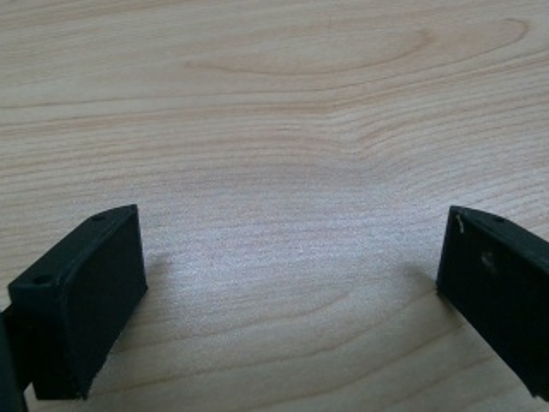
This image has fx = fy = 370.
lens-to-spot at pixel 376,155 distance: 12.4cm
farther from lens, the spot at pixel 436,332 or the spot at pixel 542,117: the spot at pixel 542,117
dist the spot at pixel 436,332 to the spot at pixel 112,364: 8.3cm
the spot at pixel 414,122 depth (from camera): 13.1cm
measured depth of the spot at pixel 285,237: 10.8cm
the spot at pixel 477,194 z-depth: 11.8cm
the spot at pixel 112,364 camera depth: 9.0cm
